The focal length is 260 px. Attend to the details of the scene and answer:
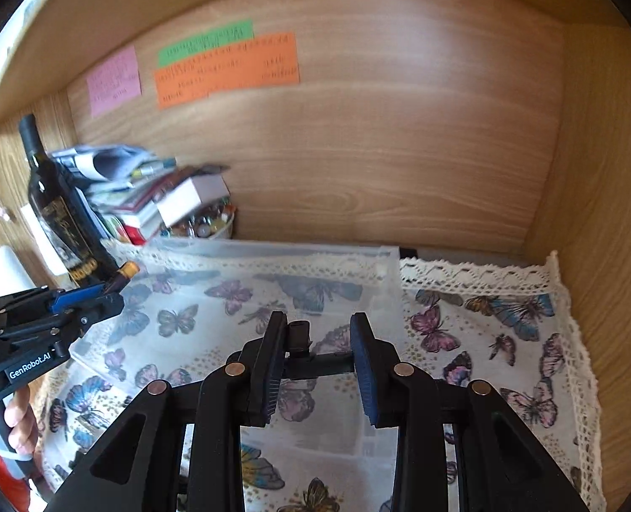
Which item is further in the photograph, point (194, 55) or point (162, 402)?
point (194, 55)

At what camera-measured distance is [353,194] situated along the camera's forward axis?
31.6 centimetres

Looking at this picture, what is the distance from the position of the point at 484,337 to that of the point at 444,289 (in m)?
0.072

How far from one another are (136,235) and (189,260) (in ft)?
0.300

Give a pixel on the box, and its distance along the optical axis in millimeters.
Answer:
(390, 256), 200 millimeters

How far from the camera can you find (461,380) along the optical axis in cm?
17.8

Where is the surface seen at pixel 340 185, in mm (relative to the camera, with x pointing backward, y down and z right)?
(-312, -88, 31)

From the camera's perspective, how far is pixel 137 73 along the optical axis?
0.235 m

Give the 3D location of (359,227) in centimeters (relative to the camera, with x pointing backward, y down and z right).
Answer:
(-34.4, -3.8, 5.9)

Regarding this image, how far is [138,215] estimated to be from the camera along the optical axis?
27.0 cm

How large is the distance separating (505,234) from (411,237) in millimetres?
142

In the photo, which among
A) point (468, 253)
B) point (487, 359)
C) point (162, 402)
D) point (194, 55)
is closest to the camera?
point (162, 402)

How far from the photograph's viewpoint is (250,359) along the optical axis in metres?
0.080

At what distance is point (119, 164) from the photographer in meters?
0.277

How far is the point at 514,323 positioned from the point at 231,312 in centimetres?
30.3

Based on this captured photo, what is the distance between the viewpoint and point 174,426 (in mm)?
54

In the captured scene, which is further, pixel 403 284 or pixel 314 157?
pixel 314 157

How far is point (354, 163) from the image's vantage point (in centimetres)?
28.9
